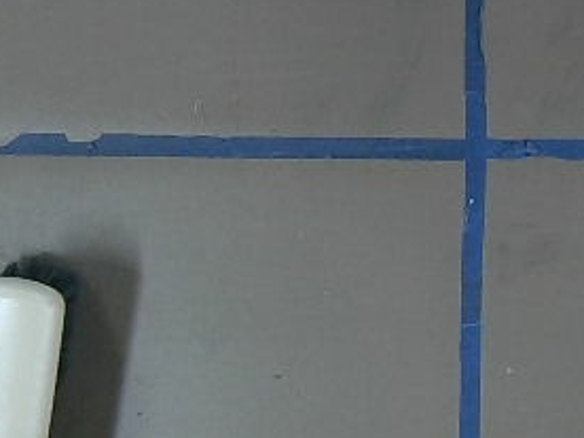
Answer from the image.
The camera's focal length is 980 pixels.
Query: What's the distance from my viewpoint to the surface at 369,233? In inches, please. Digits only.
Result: 18.0
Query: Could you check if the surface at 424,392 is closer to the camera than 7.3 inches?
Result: no
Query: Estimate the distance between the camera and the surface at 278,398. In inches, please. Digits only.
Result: 18.2
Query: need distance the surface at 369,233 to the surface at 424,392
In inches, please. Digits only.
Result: 3.1
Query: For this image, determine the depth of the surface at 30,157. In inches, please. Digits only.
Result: 18.4
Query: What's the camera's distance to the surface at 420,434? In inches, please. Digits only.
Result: 18.1
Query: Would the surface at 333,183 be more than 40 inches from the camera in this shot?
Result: no
